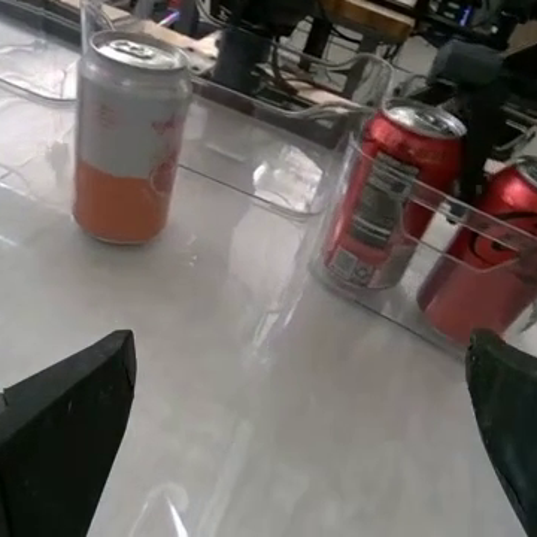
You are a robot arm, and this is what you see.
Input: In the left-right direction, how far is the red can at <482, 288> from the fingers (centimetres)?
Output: right 13.3 cm
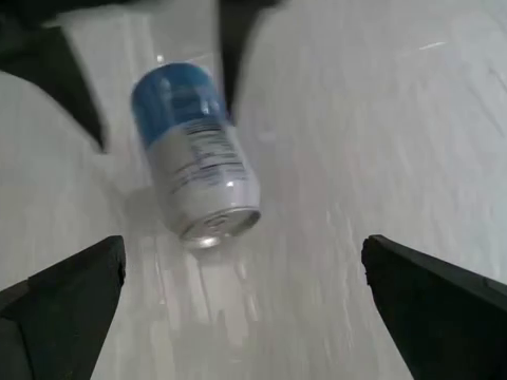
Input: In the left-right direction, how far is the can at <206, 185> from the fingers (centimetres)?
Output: left 1.4 cm
